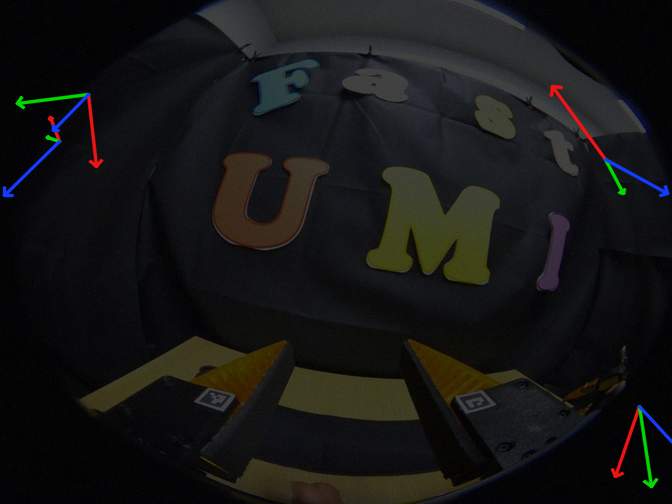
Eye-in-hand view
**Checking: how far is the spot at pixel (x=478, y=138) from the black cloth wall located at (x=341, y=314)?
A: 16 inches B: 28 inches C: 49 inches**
B

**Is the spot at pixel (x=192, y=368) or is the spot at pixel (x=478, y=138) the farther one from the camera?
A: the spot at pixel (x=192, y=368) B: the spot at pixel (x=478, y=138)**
B

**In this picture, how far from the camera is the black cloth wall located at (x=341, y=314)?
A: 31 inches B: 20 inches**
B

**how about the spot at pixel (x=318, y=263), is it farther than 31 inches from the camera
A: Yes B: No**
B

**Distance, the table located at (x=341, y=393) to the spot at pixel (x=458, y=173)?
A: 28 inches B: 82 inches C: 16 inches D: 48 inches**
A

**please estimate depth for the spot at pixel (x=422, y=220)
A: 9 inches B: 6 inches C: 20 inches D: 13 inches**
C

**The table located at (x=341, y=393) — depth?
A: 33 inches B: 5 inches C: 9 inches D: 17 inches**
D

